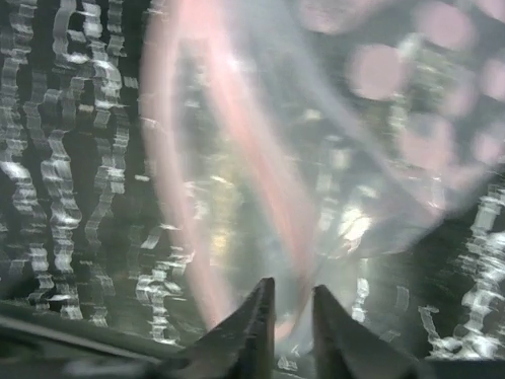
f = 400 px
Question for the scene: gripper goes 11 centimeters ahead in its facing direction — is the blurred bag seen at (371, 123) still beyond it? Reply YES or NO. YES
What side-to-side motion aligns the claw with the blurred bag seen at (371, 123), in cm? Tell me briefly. Looks like 7.3 centimeters right.
